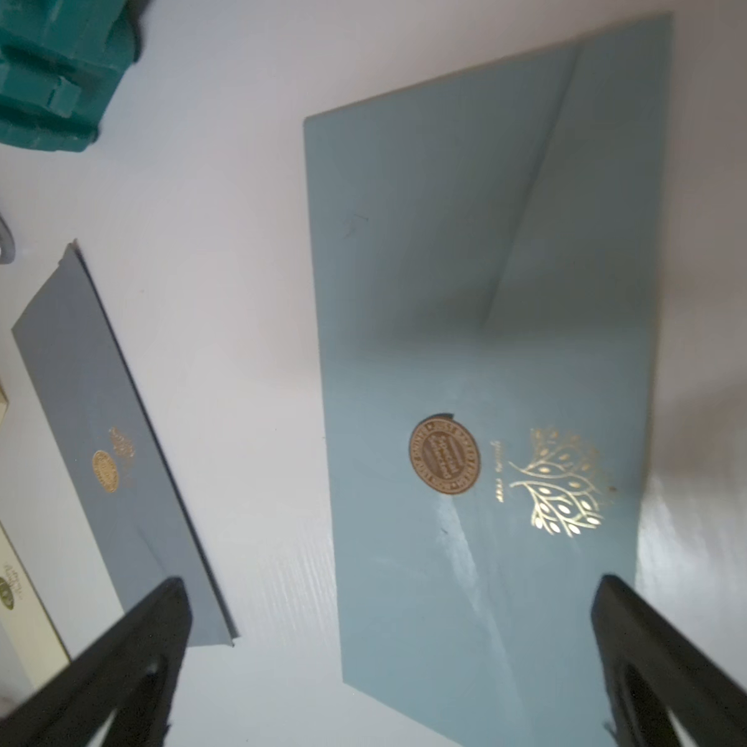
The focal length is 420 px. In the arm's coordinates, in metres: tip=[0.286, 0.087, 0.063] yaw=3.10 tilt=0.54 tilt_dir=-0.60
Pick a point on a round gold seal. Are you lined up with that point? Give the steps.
Round gold seal: pixel (444, 455)
Where the gripper would land: (464, 493)
Gap right in the image ≈ -0.007 m
Gap up in the image ≈ 0.012 m
Image right, in the arm's axes = (cos(yaw), sin(yaw)) = (cos(3.10), sin(3.10)) = (-0.999, 0.042)
Image up, in the arm's axes = (-sin(yaw), cos(yaw)) = (-0.042, -0.999)
Move = gap right * image right + gap up * image up = -0.007 * (-0.999, 0.042) + 0.012 * (-0.042, -0.999) = (0.006, -0.012) m
Target = tip + move = (0.286, 0.087) + (0.006, -0.012) = (0.292, 0.075) m
Distance to move = sqrt(0.006^2 + (-0.012)^2) = 0.013 m
Lined up (within 0.02 m)? 0.013 < 0.02, so yes
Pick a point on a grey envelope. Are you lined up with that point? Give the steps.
Grey envelope: pixel (66, 343)
Where the gripper would land: (464, 493)
Gap right in the image ≈ -0.250 m
Gap up in the image ≈ 0.031 m
Image right, in the arm's axes = (cos(yaw), sin(yaw)) = (cos(3.10), sin(3.10)) = (-0.999, 0.042)
Image up, in the arm's axes = (-sin(yaw), cos(yaw)) = (-0.042, -0.999)
Move = gap right * image right + gap up * image up = -0.250 * (-0.999, 0.042) + 0.031 * (-0.042, -0.999) = (0.248, -0.041) m
Target = tip + move = (0.286, 0.087) + (0.248, -0.041) = (0.534, 0.046) m
Distance to move = sqrt(0.248^2 + (-0.041)^2) = 0.251 m
Lined up (within 0.02 m)? 0.251 >= 0.02, so no
